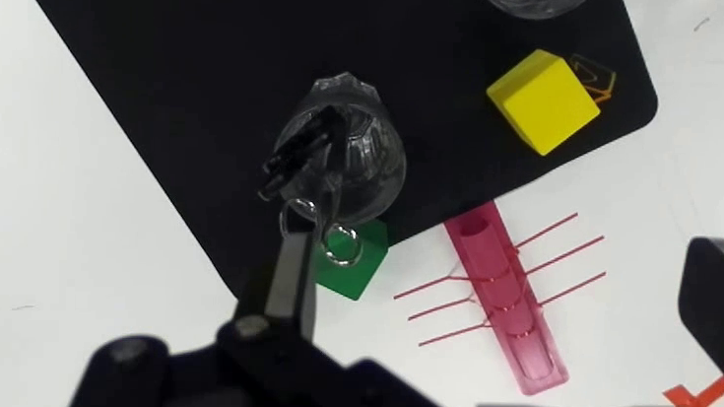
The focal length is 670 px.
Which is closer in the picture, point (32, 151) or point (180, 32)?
point (180, 32)

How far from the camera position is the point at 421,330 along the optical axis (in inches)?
23.12

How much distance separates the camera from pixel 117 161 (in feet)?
1.71

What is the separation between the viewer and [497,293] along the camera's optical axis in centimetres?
54.4

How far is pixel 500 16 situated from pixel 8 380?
0.52 meters

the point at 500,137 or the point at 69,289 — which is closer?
the point at 500,137

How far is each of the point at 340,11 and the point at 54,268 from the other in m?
0.31

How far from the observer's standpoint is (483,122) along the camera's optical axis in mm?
512

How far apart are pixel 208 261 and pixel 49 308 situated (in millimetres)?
143

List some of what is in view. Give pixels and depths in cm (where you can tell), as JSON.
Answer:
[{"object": "green cube", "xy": [360, 276], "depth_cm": 50.0}, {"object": "pink translucent trough", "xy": [506, 314], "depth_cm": 55.3}, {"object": "black rectangular mat", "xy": [256, 8], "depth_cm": 47.5}, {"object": "yellow cube", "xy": [548, 107], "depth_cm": 45.5}, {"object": "clear glass tumbler", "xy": [371, 163]}]

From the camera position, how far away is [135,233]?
1.787 feet

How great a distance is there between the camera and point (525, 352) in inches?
22.44

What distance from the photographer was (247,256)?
0.56m

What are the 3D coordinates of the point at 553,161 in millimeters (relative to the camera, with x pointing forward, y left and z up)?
(525, -150, 33)

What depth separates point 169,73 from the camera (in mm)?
493

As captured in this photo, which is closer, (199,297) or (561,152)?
(561,152)

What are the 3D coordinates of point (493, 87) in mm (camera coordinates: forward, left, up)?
(490, -97, 85)

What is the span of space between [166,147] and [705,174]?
423mm
